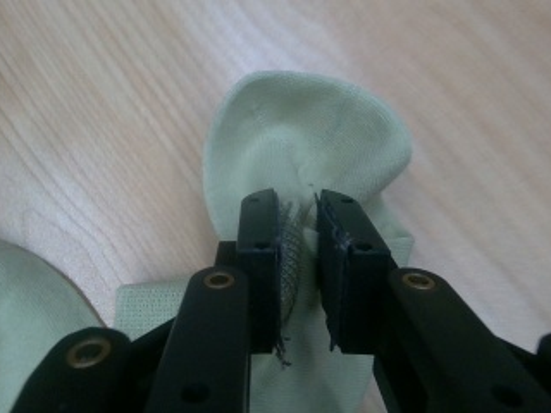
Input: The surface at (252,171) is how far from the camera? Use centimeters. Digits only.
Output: 11.3
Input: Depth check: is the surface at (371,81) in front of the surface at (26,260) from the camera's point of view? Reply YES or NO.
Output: NO
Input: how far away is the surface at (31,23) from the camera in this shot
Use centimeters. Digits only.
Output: 13.9
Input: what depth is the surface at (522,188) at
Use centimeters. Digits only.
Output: 14.5
